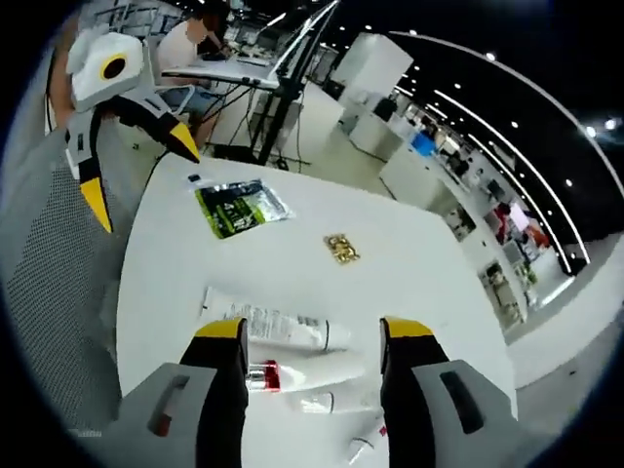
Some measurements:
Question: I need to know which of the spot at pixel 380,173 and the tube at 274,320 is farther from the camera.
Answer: the spot at pixel 380,173

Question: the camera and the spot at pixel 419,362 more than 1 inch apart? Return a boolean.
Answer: true

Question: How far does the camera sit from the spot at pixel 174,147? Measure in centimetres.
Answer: 16 centimetres

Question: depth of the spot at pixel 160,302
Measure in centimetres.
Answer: 18 centimetres

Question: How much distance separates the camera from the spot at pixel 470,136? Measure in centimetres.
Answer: 388 centimetres

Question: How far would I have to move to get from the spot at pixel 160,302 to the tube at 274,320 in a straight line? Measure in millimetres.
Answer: 142 millimetres

